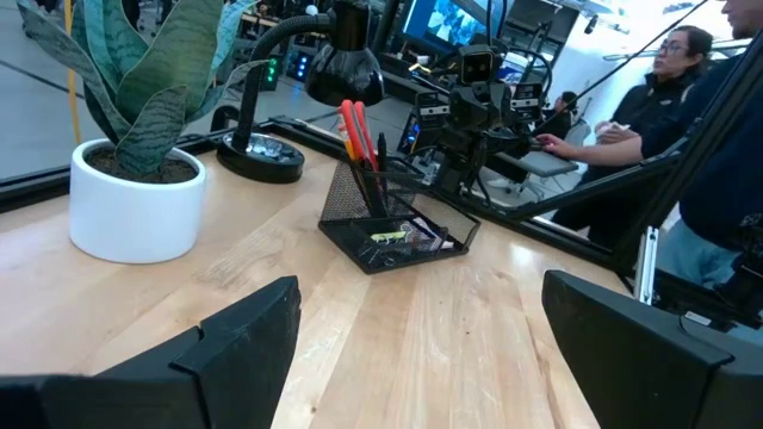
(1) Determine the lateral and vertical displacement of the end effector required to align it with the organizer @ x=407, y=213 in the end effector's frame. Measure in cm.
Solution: 1.9 cm right, 11.5 cm down
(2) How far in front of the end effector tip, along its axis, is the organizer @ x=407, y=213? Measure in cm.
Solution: around 39.1 cm
